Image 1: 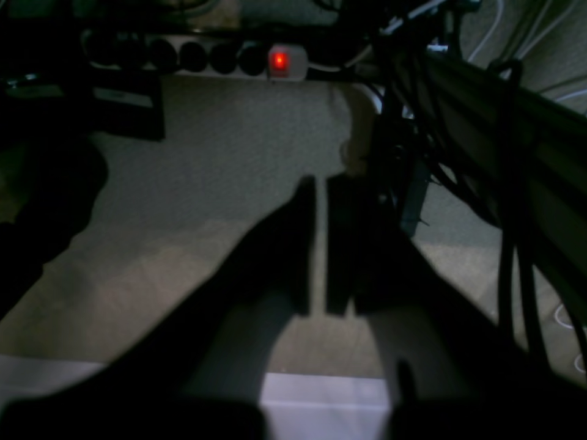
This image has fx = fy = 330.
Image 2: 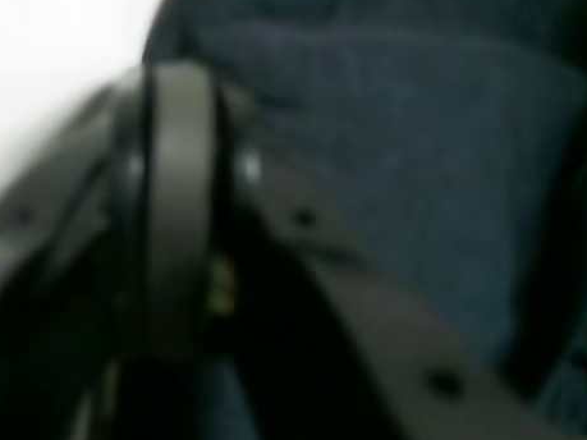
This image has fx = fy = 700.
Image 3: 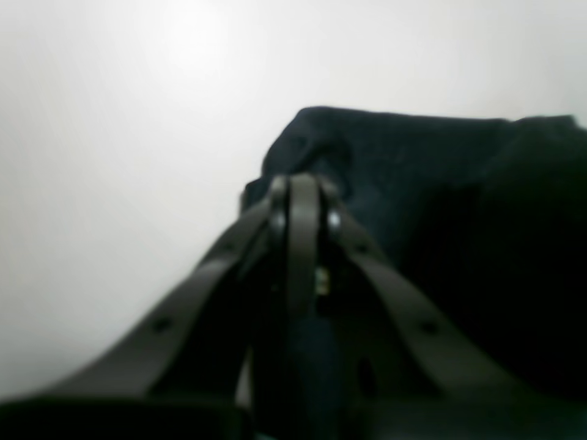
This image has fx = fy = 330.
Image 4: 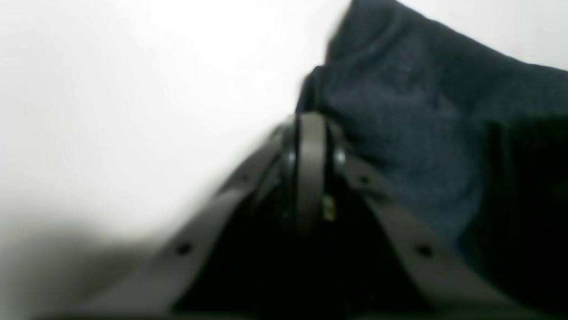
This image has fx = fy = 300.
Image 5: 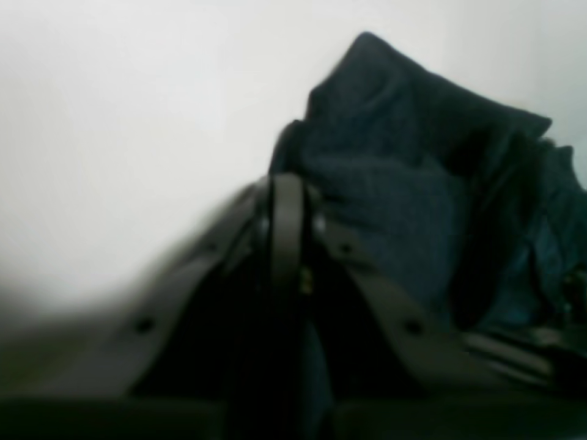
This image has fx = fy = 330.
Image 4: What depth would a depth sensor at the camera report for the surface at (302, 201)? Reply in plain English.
In camera coordinates, the surface at (302, 201) has a depth of 3.9 inches.
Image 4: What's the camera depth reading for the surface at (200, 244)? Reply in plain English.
The camera's distance to the surface at (200, 244) comes out to 2.6 inches.
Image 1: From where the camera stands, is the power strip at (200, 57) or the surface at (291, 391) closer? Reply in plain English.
Measured from the camera, the closer of the power strip at (200, 57) and the surface at (291, 391) is the power strip at (200, 57).
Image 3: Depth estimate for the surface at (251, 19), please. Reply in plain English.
The surface at (251, 19) lies at roughly 6.0 inches from the camera.
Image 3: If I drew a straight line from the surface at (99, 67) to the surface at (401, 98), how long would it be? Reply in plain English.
The straight-line distance between the surface at (99, 67) and the surface at (401, 98) is 5.8 inches.
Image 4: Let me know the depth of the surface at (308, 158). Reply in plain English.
The estimated depth of the surface at (308, 158) from the camera is 3.9 inches.
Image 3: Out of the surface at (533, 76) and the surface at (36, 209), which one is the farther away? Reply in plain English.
Depth comparison of the surface at (533, 76) and the surface at (36, 209): the farther is the surface at (533, 76).
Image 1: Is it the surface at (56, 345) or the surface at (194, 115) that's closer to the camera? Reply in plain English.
Checking the surface at (56, 345) against the surface at (194, 115), the one with less depth is the surface at (194, 115).
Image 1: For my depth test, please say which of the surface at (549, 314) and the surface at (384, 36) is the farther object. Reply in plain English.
Between the surface at (549, 314) and the surface at (384, 36), the object deeper in the scene is the surface at (549, 314).
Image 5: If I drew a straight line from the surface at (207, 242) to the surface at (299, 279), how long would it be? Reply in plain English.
Between the surface at (207, 242) and the surface at (299, 279), the distance is 1.2 inches.
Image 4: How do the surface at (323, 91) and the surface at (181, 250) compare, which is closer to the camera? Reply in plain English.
Checking the surface at (323, 91) against the surface at (181, 250), the one with less depth is the surface at (181, 250).
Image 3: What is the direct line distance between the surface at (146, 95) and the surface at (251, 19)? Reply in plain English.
The real-world distance between the surface at (146, 95) and the surface at (251, 19) is approximately 2.3 inches.
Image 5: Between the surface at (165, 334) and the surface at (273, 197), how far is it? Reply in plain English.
A straight line from the surface at (273, 197) to the surface at (165, 334) would be 2.1 inches long.
